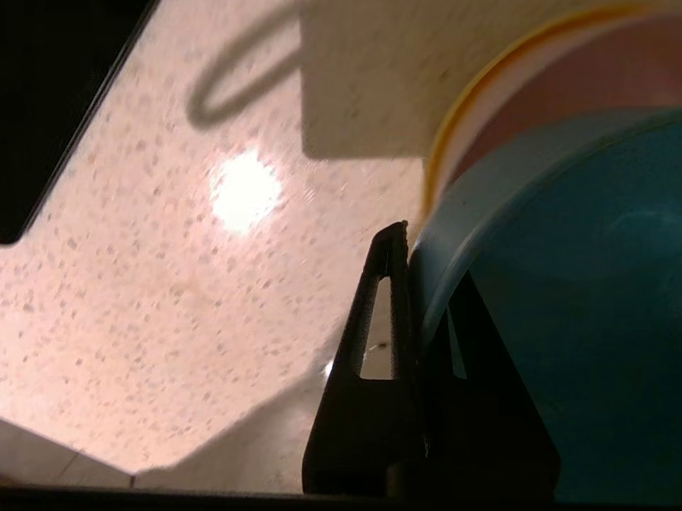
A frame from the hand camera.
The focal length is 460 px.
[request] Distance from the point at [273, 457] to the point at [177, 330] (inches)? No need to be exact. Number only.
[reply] 4
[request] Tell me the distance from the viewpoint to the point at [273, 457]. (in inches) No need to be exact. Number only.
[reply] 11
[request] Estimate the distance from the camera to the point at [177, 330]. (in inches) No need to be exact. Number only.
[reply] 9
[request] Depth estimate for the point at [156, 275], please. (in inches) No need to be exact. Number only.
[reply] 8
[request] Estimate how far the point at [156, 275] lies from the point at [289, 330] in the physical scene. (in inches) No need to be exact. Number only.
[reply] 3
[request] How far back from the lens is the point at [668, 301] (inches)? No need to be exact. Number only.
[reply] 6
